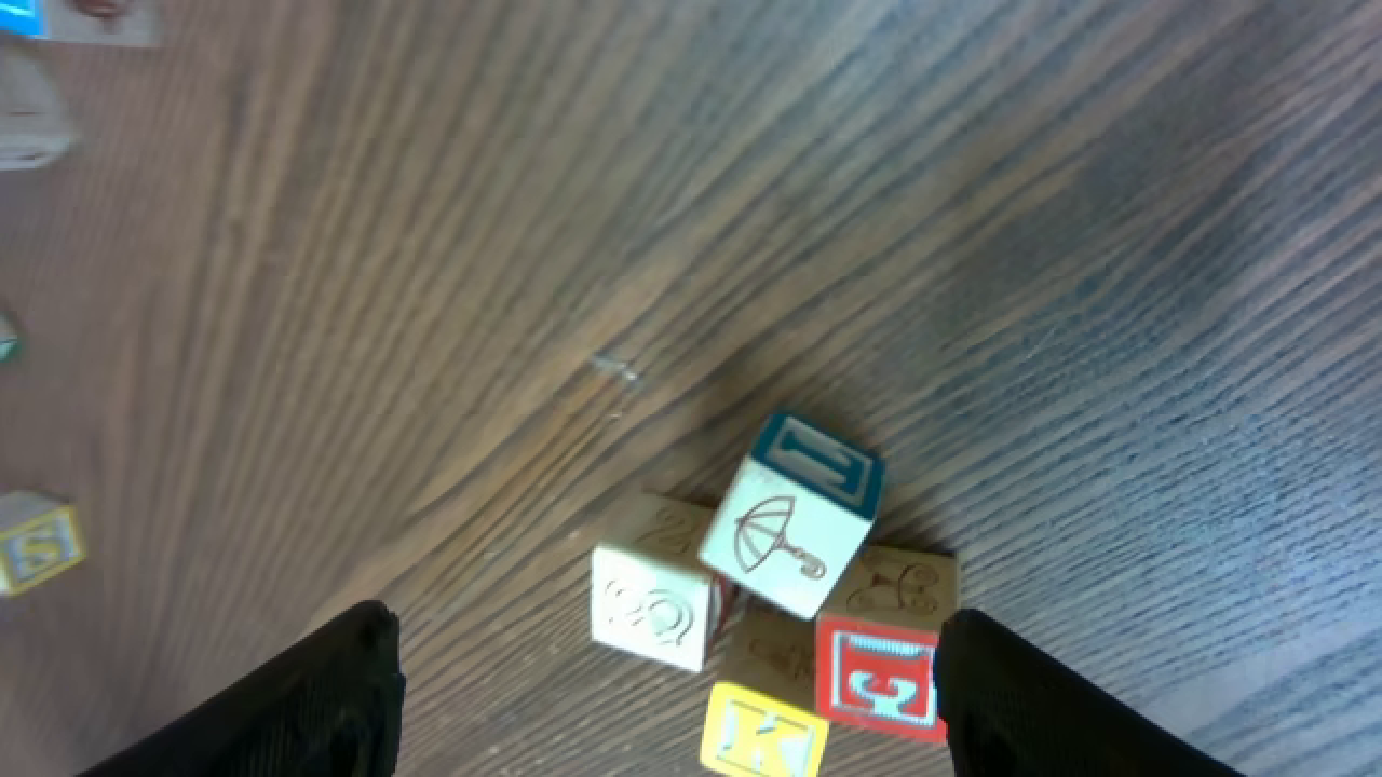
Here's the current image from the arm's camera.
Assess: is the white cube seen at (x=800, y=508) too wide for a finger spread of 2 inches? (Y/N) N
where is the white cube seen at (x=800, y=508) relative to the red-marked cube seen at (x=895, y=596) in camera left/right, up/down, forward/back terms? Give it in inches. Count right and up and forward as positive. [-0.9, 0.9, -0.4]
